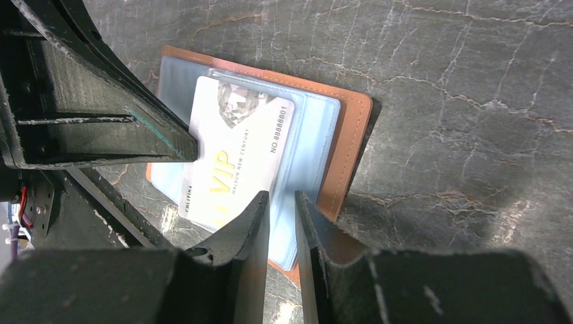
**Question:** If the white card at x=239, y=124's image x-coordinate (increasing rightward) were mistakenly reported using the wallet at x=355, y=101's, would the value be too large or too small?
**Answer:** too large

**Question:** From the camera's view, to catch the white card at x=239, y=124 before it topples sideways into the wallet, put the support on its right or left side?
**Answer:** right

